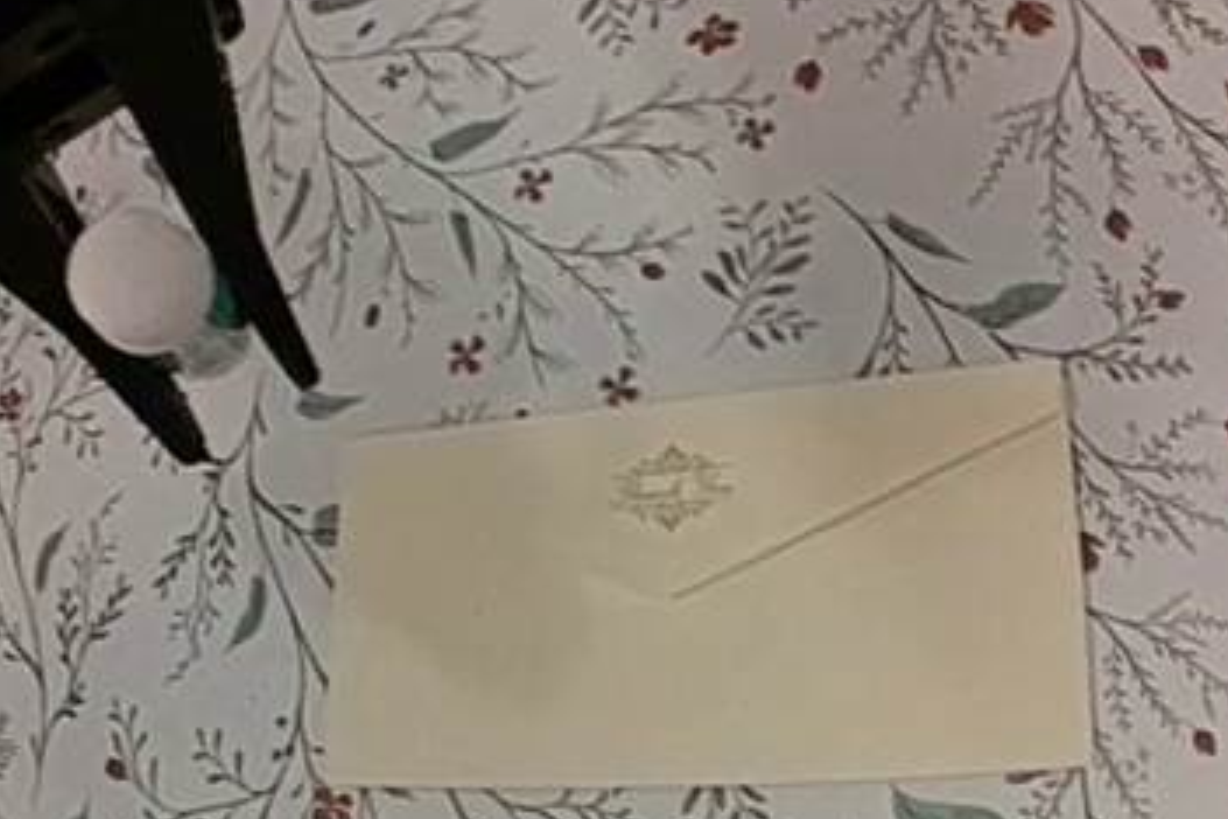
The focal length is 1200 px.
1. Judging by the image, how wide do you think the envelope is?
About 10.6cm.
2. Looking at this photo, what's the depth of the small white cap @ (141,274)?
About 14.9cm.
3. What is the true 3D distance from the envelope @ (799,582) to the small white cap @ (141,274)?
About 20.5cm.
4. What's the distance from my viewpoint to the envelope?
About 31.7cm.
